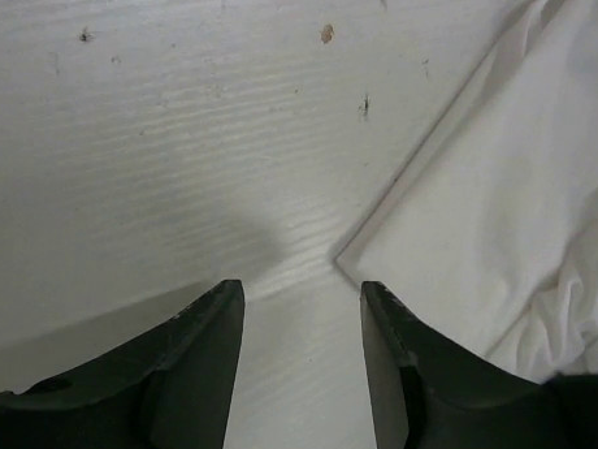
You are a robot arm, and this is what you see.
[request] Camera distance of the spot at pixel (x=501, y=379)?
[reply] ~75 mm.
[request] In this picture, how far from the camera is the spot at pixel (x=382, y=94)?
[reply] ~174 mm.
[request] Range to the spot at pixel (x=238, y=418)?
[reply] ~172 mm.
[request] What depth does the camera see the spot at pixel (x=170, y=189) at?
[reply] ~144 mm.
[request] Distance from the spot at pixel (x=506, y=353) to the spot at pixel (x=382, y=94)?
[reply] ~145 mm.
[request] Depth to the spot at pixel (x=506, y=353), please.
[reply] ~240 mm.
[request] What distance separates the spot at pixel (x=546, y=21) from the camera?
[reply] ~208 mm.
